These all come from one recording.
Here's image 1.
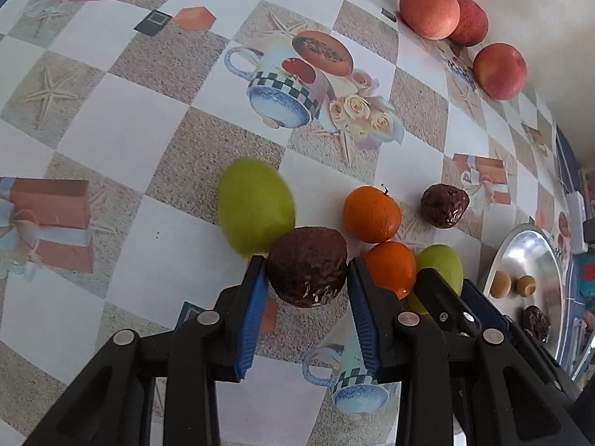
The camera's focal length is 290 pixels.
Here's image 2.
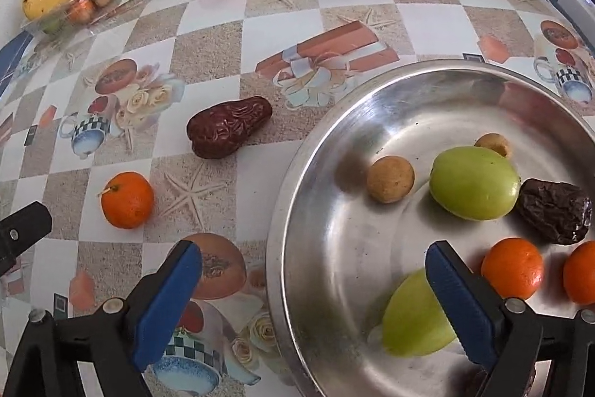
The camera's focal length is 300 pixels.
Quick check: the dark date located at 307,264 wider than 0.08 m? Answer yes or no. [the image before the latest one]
no
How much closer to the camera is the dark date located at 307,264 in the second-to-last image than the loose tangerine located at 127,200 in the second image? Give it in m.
0.047 m
